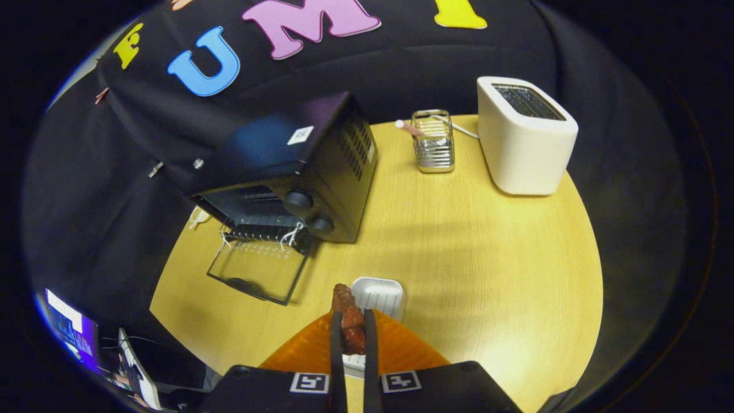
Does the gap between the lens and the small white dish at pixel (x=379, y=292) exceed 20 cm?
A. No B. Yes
B
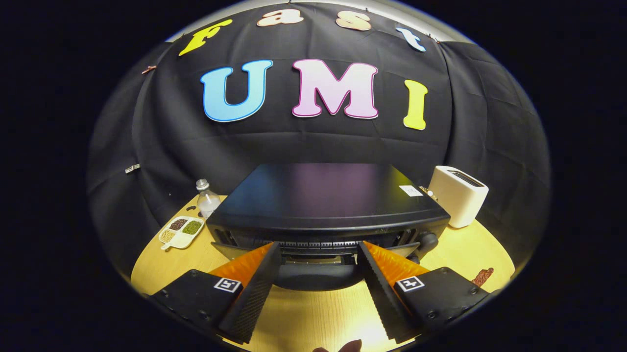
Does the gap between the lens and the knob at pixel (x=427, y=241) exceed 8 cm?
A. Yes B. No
A
